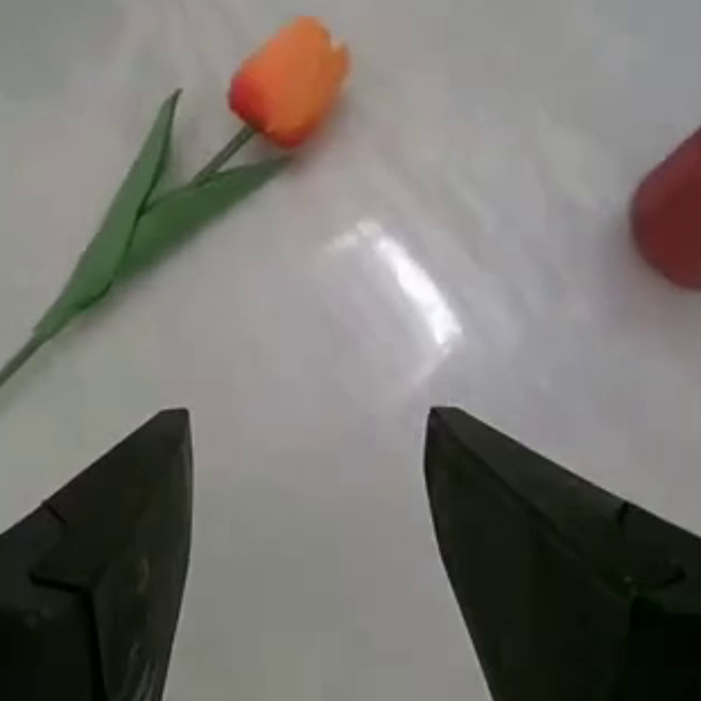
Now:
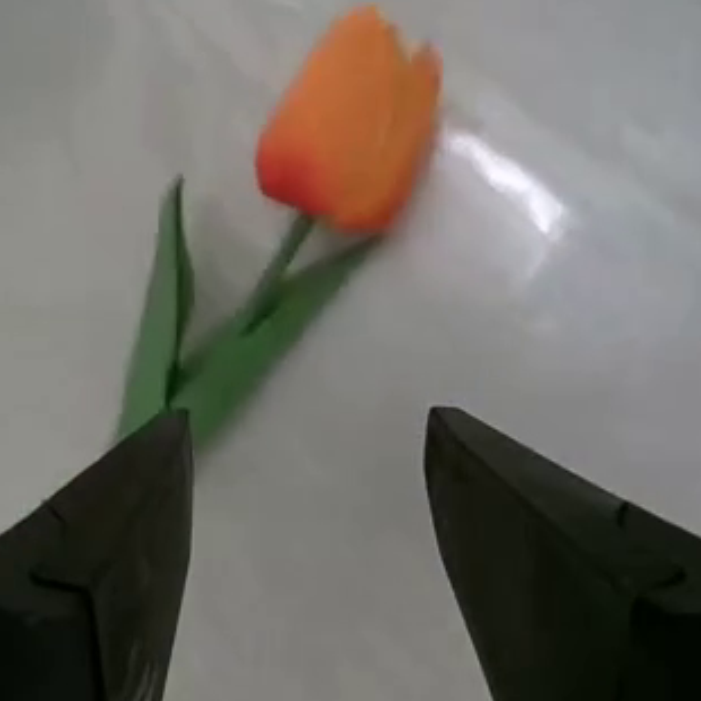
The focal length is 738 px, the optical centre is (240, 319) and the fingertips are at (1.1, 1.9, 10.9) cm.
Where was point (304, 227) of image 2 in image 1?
[247, 134]
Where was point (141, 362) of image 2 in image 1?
[123, 195]
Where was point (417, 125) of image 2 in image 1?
[330, 89]
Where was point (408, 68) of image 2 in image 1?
[331, 55]
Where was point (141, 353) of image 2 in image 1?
[125, 189]
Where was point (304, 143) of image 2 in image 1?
[262, 81]
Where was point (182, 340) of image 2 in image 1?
[151, 190]
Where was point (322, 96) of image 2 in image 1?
[277, 56]
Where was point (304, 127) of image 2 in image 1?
[264, 71]
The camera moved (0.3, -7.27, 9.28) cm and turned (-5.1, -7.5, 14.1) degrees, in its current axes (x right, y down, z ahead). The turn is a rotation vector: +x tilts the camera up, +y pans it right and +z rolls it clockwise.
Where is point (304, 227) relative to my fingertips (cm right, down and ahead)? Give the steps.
Same point in image 1: (247, 134)
Lens distortion: small
Corrected for the turn = (247, 134) rotated by (5.1, 7.5, -14.1) degrees = (290, 54)
Disparity in y = 54 - 227 = -173 px
Pixels from centre = 54 - 319 = -265 px
Depth = (focal length * move down - pixels from centre * move ahead) / disparity = (738 * (-7.27) - (-265) * 9.28) / (-173) = (-5365.26 - (-2459.2)) / (-173) = -2906.06 / (-173) = 16.8 cm
Right of the camera = (x - centre x) * depth / focal length = (304 - 240) * 16.8 / 738 = 1.5 cm
Down from the camera = (y - centre y) * depth / focal length = (227 - 319) * 16.8 / 738 = -2.1 cm
Offset = (right, down, depth) - fingertips = (1.5, -2.1, 16.8) - (1.1, 1.9, 10.9) = (0.4, -4.0, 5.9) cm
Would the fingertips close on that exact spot? no
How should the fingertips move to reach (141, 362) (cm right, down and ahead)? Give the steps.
Same point in image 1: (123, 195)
Lens distortion: small
Corrected for the turn = (123, 195) rotated by (5.1, 7.5, -14.1) degrees = (184, 150)
Disparity in y = 150 - 362 = -212 px
Pixels from centre = 150 - 319 = -169 px
Depth = (focal length * move down - pixels from centre * move ahead) / disparity = (738 * (-7.27) - (-169) * 9.28) / (-212) = (-5365.26 - (-1568.32)) / (-212) = -3796.94 / (-212) = 17.9 cm
Right of the camera = (x - centre x) * depth / focal length = (141 - 240) * 17.9 / 738 = -2.4 cm
Down from the camera = (y - centre y) * depth / focal length = (362 - 319) * 17.9 / 738 = 1.0 cm
Offset = (right, down, depth) - fingertips = (-2.4, 1.0, 17.9) - (1.1, 1.9, 10.9) = (-3.5, -0.9, 7.0) cm
Would the fingertips close on that exact spot? no
